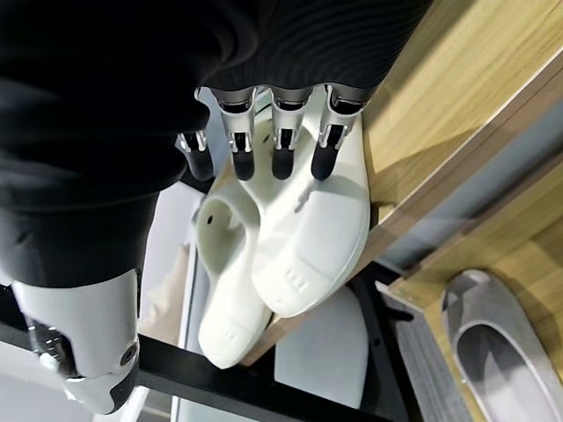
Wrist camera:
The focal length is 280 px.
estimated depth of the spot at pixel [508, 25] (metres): 0.109
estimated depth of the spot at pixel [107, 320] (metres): 0.071
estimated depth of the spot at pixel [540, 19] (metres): 0.098
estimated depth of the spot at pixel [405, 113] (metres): 0.151
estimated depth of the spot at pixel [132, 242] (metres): 0.065
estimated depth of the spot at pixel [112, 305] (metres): 0.070
